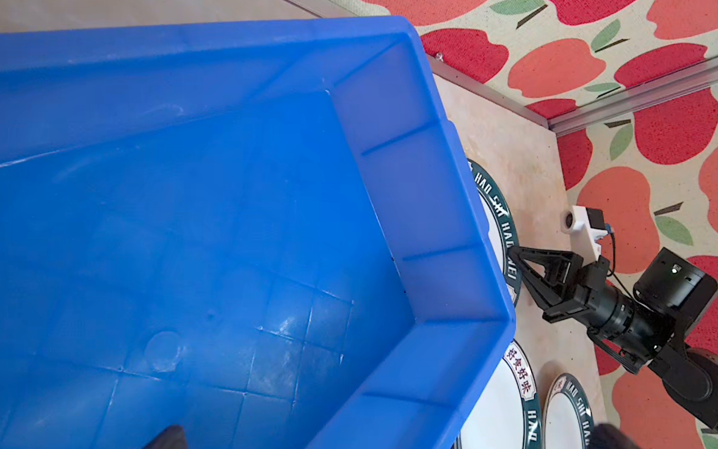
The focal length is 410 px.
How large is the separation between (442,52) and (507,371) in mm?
386

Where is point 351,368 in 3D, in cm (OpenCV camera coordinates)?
(-0.4, 10.3, 32.1)

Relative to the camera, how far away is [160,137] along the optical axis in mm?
250

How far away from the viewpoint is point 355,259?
341mm

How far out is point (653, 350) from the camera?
18.05 inches

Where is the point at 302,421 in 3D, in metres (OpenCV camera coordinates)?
(-0.037, 0.123, 0.285)

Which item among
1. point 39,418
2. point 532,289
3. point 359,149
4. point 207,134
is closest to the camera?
point 39,418

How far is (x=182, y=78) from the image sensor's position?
194mm

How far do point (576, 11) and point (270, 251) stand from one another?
470 millimetres

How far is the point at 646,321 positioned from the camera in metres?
0.463

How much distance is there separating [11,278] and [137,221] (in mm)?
56

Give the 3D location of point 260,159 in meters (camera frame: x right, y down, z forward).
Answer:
(-0.068, -0.044, 0.295)

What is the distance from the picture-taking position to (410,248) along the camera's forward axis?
0.355m

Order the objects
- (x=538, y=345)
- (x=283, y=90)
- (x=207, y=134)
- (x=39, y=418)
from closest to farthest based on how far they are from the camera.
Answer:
(x=39, y=418)
(x=207, y=134)
(x=283, y=90)
(x=538, y=345)

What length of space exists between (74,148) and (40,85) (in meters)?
0.077

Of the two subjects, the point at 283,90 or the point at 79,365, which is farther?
the point at 283,90

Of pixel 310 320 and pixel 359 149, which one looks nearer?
pixel 310 320

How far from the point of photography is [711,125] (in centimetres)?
63.7

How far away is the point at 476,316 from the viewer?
337mm

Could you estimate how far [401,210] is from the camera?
345mm

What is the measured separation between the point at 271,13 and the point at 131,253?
20.8cm

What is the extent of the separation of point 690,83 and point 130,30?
0.828 m

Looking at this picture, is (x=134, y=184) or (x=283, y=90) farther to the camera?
(x=283, y=90)
